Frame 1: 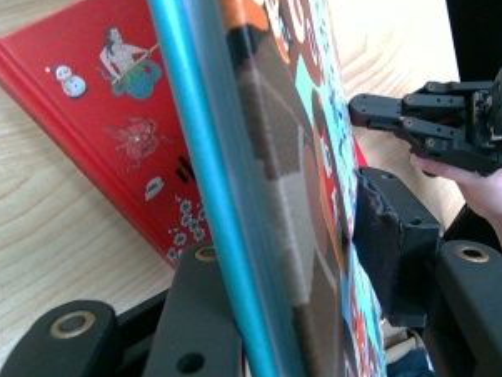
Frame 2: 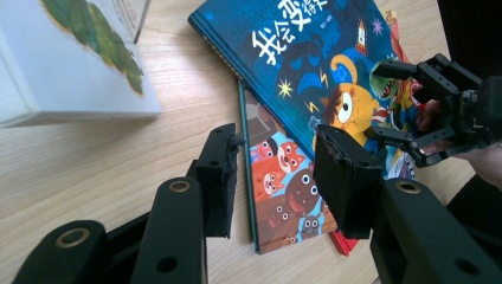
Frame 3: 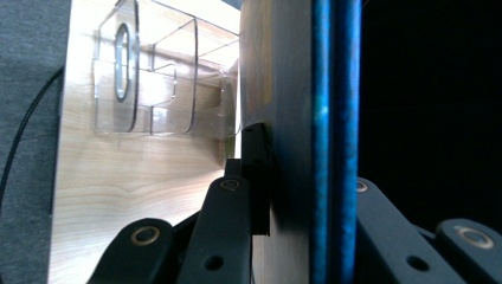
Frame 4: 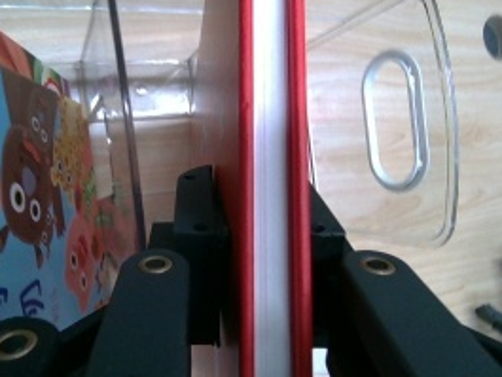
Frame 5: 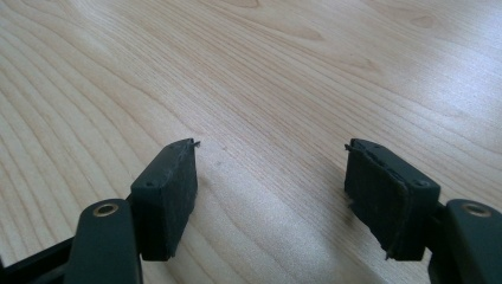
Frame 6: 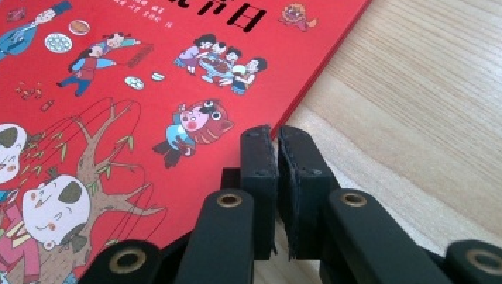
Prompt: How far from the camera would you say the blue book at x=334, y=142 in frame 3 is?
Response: 5.4 cm.

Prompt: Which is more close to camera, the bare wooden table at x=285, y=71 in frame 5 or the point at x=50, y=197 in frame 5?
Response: The point at x=50, y=197 in frame 5.

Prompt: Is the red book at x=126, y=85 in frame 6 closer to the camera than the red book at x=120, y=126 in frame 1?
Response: Yes.

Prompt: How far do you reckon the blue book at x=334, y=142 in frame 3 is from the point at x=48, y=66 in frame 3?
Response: 103.3 cm.

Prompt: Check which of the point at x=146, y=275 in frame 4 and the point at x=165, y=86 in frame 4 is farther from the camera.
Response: The point at x=165, y=86 in frame 4.

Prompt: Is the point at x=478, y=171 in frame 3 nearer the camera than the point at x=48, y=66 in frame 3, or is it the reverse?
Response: The point at x=48, y=66 in frame 3.

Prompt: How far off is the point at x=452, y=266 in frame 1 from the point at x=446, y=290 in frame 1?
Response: 0.5 cm.

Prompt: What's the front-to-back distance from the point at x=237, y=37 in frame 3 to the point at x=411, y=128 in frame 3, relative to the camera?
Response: 92.1 cm.

